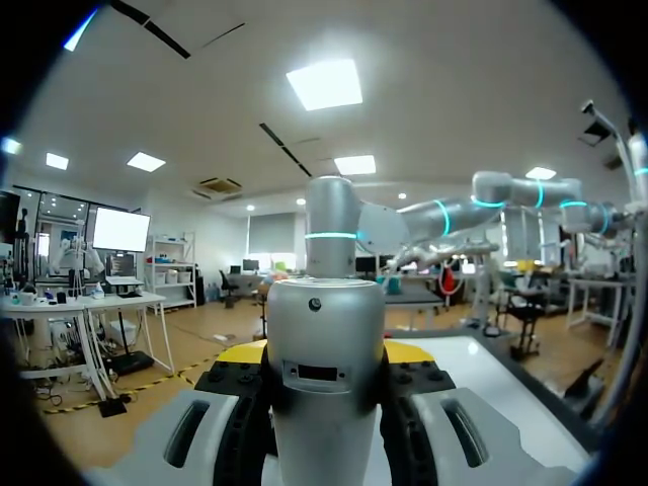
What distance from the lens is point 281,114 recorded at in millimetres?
1986

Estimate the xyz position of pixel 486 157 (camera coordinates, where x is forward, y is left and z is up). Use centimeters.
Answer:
(248.0, -248.8, 146.6)

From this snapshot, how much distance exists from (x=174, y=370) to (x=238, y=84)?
9.070 feet

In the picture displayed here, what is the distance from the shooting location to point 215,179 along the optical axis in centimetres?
350.4

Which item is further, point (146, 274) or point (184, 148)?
point (146, 274)

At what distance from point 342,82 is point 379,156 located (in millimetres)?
1646

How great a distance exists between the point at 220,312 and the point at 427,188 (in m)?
4.981

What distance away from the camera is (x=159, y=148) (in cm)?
208.0

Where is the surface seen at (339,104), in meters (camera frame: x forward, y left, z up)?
(1.777, -0.106, 1.444)

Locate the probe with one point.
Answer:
(324, 365)

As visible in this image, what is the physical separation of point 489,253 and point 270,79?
2677 mm

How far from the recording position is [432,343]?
0.641 meters

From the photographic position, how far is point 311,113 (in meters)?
2.016

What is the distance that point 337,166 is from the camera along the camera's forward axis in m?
3.346

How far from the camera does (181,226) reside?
4.107 metres

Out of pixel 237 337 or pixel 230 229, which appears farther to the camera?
pixel 230 229

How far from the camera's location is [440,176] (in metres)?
3.434

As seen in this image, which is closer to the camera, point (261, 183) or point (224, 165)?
point (224, 165)
